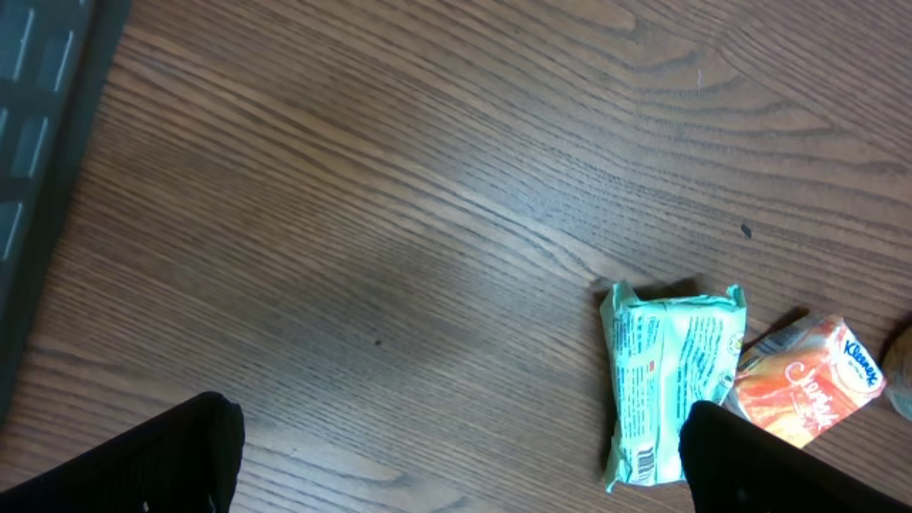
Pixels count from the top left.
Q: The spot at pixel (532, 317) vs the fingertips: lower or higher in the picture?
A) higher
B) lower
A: A
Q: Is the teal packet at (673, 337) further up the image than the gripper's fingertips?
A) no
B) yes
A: B
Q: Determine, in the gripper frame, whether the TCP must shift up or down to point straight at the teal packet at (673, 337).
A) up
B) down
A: B
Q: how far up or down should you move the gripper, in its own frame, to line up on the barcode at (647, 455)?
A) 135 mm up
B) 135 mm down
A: B
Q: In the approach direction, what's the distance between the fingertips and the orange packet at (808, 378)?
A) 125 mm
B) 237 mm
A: A
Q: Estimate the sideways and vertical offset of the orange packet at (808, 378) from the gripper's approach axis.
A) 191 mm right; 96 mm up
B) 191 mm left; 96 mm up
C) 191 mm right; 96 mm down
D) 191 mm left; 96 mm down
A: C
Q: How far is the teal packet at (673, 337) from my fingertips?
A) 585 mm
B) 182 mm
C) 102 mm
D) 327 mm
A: B
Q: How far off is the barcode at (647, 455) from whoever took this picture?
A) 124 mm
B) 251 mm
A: B
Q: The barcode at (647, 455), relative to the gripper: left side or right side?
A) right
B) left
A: A
